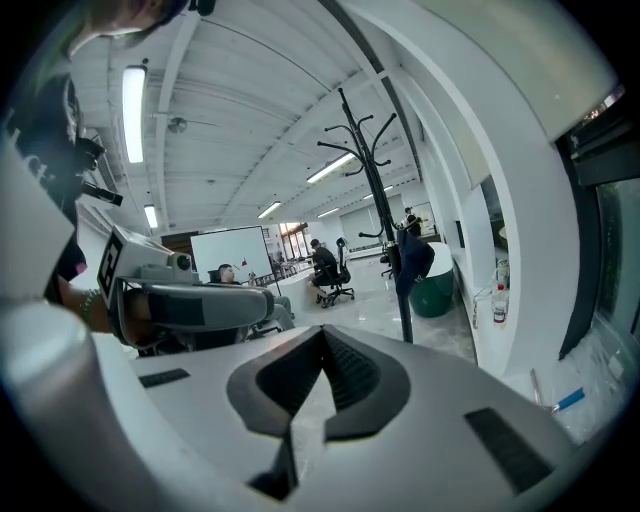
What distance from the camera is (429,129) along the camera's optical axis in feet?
2.946

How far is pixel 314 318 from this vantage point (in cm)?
233.5

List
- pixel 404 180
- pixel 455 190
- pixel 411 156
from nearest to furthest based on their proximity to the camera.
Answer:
pixel 455 190 → pixel 411 156 → pixel 404 180

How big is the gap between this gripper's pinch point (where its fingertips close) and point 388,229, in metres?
0.635

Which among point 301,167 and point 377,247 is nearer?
point 301,167

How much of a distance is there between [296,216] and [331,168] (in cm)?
209.1

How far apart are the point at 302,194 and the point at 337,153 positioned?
69.72 inches

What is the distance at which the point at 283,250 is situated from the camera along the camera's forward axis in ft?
14.609

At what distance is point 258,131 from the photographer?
5.904 feet

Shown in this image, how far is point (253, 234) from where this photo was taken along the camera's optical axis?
2.561 meters

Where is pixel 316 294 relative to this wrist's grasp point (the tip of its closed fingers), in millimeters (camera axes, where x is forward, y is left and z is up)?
(2943, 90, -802)

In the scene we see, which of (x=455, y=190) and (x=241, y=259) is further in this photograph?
(x=241, y=259)

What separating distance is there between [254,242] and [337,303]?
187.4cm

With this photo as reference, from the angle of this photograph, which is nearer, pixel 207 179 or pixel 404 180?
pixel 207 179

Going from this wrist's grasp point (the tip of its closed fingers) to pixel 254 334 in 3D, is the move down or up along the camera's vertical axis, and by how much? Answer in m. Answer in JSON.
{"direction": "down", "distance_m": 1.057}

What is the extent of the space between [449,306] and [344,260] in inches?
75.18

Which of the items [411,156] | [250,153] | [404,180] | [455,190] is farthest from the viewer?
[404,180]

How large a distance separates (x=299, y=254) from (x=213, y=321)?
445.5 centimetres

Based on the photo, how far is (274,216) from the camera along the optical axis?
181.47 inches

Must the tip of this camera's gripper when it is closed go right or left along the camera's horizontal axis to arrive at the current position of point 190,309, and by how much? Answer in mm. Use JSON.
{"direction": "left", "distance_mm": 79}

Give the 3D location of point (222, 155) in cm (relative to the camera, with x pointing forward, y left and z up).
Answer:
(200.1, 165.8, 164.6)

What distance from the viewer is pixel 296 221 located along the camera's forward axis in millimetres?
4560

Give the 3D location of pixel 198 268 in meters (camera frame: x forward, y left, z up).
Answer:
(1.887, 1.838, -0.229)

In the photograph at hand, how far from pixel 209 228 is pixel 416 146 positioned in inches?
242.45

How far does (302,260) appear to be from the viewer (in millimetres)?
4330

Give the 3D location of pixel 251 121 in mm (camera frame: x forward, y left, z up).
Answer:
(1565, 957, 1813)

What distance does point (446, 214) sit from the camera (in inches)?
87.19
